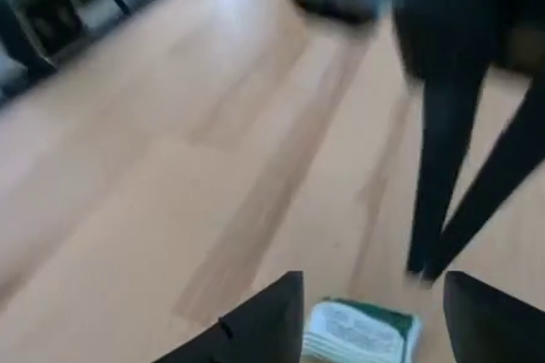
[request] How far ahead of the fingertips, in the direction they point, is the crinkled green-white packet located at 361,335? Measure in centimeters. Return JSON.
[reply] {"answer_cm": 4.7}
